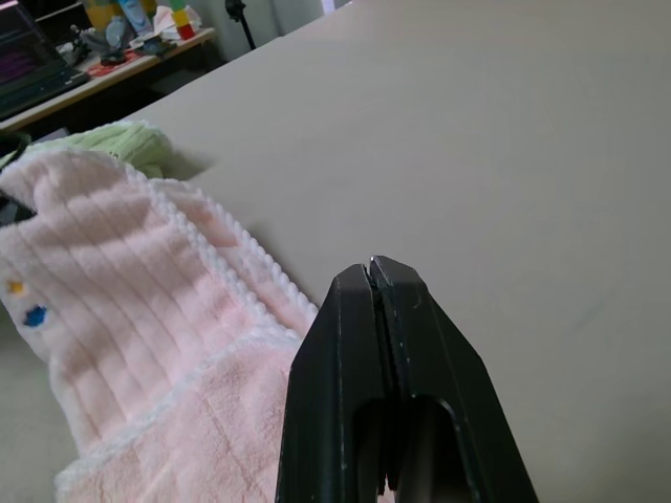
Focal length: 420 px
Input: how far away is the point at (261, 176) from the camera in this shot
A: 35.5cm B: 22.9cm
Output: A: 35.5cm
Input: depth of the point at (301, 184) relative to the point at (448, 342), how much more
A: 9.4cm B: 25.4cm C: 15.4cm D: 5.7cm
Output: B: 25.4cm
Input: Estimate, in the real 3D scene, the distance from the point at (301, 184) to the point at (448, 342).
A: 10.5cm B: 16.7cm C: 26.6cm D: 42.3cm
Output: C: 26.6cm
Input: Depth estimate for the point at (27, 461), please.
A: 41.3cm B: 10.1cm C: 20.4cm
Output: C: 20.4cm
Input: In terms of depth, which comes first from the camera: the point at (390, 324) or the point at (368, 238)?
A: the point at (390, 324) B: the point at (368, 238)
Output: A: the point at (390, 324)
Input: Along the viewing direction, how far away is the point at (129, 336)?
A: 34.4cm B: 7.5cm C: 12.4cm D: 20.7cm
Output: D: 20.7cm
